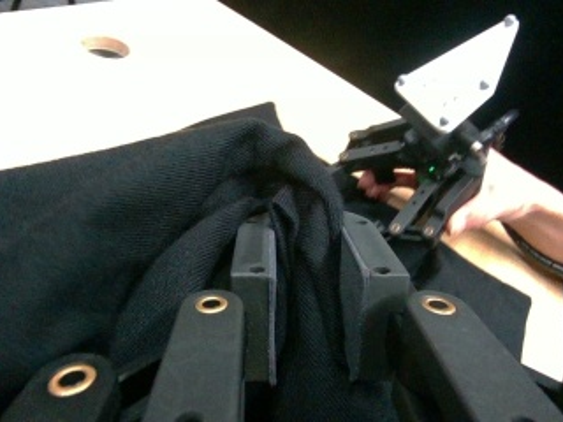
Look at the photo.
For this image, determine the depth of the surface at (169, 71). (in metres)
Answer:
~0.406 meters.
Could you tell me how far apart the surface at (307, 276) and the surface at (104, 130) really are, in metres?
Answer:
~0.278 meters.
For this image, determine the depth of the surface at (307, 276). (in metres)
Answer:
~0.091 meters.
how far is it the surface at (169, 71) to the surface at (263, 289)
(in metres)
Answer:
~0.388 meters.
checking depth order, the surface at (294, 361) or the surface at (430, 65) nearer the camera?
Answer:
The surface at (294, 361).
Seen from the camera, which is farther off, the surface at (104, 130) or the surface at (493, 269)?
Answer:
The surface at (493, 269).
For this image, is the surface at (263, 289) less than 0.04 meters away from the camera? Answer yes or no.
Answer:
No.
Could you work out the distance between the surface at (493, 269) and the surface at (294, 361), in metres?
Answer:
~0.340 meters.
